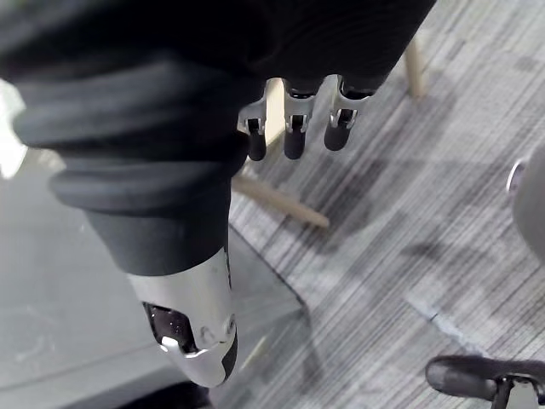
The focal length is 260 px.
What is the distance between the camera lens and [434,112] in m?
0.54

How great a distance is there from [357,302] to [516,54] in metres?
0.59

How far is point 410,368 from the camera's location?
0.51m

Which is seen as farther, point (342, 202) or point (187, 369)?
point (342, 202)

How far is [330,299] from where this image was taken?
60.7 centimetres

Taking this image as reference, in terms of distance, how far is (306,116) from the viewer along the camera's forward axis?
0.15 meters

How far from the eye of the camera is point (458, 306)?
1.594ft

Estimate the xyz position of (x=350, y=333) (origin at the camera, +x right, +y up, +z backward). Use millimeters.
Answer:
(190, -268, -575)

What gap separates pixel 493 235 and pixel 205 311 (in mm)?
593

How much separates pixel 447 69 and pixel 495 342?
544 millimetres

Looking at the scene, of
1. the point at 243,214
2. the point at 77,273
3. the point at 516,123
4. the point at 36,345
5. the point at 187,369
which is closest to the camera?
the point at 187,369

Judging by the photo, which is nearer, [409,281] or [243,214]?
[409,281]

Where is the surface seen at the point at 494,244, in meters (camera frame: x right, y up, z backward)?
(0.422, -0.057, -0.470)

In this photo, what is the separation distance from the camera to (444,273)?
1.653 feet

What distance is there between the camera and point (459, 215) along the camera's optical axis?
0.50 meters

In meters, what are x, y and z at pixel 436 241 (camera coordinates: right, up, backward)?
(0.344, -0.055, -0.517)

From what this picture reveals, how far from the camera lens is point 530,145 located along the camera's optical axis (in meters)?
0.46

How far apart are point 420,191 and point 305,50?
0.57m

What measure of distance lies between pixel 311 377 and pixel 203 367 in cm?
64.5

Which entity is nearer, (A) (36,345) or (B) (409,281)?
(A) (36,345)

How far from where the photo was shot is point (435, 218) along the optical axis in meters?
0.52

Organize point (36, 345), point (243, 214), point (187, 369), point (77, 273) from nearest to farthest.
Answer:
point (187, 369), point (36, 345), point (77, 273), point (243, 214)

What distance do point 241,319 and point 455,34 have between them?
2.424 ft
